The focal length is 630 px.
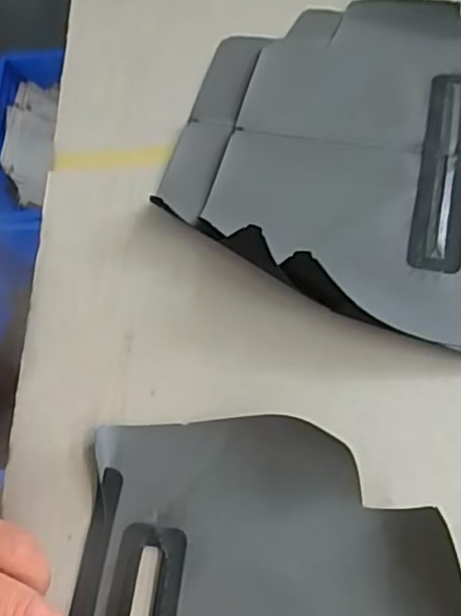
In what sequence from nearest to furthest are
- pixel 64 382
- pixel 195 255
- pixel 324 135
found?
pixel 64 382 < pixel 195 255 < pixel 324 135

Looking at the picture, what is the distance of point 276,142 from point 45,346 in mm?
199

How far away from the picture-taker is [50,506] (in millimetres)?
277

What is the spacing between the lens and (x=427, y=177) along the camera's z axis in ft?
1.335

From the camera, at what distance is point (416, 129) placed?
1.416 feet

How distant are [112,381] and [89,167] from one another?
0.554 feet

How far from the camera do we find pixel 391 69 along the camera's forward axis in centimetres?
47.4

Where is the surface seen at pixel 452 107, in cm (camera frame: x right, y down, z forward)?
(14.3, -12.6, 44.5)

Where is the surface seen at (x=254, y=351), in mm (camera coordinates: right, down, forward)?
(12, 24, 330)

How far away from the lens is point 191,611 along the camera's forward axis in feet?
0.814

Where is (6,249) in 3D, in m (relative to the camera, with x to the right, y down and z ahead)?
(-0.419, -0.105, 1.193)

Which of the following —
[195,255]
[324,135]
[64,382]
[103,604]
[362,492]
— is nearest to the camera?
[103,604]

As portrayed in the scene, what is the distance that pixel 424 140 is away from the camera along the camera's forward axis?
425mm

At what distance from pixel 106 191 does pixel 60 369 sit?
0.133 meters

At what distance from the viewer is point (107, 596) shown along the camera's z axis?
25.2 cm

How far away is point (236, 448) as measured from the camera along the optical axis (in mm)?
291

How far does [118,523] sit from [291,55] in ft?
1.187

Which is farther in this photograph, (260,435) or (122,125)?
(122,125)

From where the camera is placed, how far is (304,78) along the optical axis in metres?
0.468

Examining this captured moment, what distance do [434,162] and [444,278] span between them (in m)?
0.092

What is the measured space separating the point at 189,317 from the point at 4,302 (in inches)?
36.71

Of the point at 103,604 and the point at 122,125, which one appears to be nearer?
the point at 103,604

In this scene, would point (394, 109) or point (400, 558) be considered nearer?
point (400, 558)
